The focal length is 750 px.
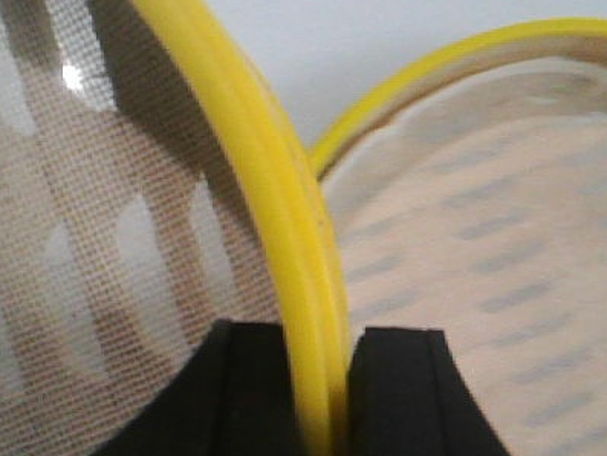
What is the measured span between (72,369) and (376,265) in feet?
0.45

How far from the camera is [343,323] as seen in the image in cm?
10.6

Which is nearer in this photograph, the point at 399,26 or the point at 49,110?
the point at 49,110

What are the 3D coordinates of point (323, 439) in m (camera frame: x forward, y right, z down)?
(0.095, 0.003, 0.027)

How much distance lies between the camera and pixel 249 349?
10.5 centimetres

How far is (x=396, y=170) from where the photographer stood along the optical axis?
0.27 metres

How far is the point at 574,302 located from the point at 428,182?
67mm

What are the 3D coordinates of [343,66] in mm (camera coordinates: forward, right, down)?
(312, 17, -68)

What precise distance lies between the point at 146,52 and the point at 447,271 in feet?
0.52

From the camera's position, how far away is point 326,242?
0.11 meters

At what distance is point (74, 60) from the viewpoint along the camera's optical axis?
0.473 ft

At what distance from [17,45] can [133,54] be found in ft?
0.08

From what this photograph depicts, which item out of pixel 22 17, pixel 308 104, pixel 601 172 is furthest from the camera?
pixel 308 104

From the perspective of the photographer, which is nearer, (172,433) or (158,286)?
(172,433)

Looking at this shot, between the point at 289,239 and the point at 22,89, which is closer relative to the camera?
the point at 289,239

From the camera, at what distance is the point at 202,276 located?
0.14m

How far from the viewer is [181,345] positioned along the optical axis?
145 mm

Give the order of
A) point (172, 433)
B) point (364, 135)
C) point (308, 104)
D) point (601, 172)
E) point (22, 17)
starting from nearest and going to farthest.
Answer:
point (172, 433) → point (22, 17) → point (364, 135) → point (601, 172) → point (308, 104)

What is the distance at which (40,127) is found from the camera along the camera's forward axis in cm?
15.0

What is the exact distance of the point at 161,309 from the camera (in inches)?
5.77

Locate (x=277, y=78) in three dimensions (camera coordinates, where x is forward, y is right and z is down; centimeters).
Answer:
(30.9, -1.1, -6.2)

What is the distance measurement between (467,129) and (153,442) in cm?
21.6

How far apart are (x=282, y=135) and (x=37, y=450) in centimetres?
8.7
